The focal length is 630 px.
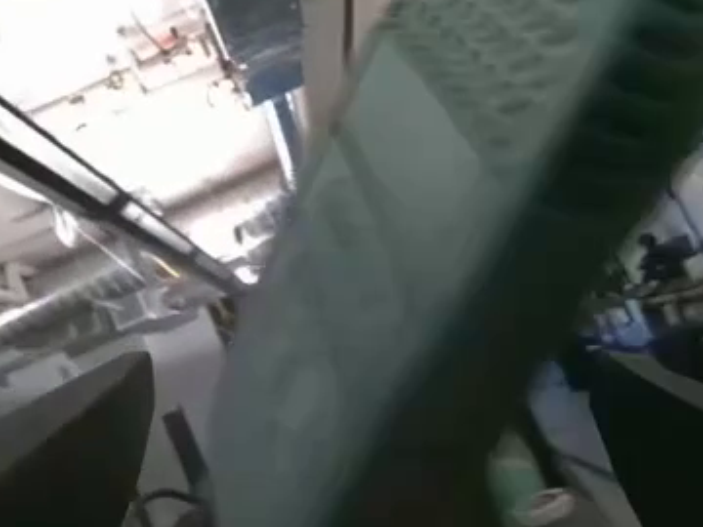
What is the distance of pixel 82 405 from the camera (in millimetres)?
80

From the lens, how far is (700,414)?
3.32 inches

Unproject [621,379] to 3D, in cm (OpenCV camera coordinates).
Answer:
(4.3, 1.8, 10.1)

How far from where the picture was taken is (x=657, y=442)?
9.2 cm

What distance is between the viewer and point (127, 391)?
9.3cm

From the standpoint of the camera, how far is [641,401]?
9.5cm

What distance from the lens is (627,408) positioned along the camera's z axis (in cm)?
9.9

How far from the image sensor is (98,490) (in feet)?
0.272

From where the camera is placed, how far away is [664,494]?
9.1 centimetres

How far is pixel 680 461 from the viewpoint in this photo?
0.287 ft
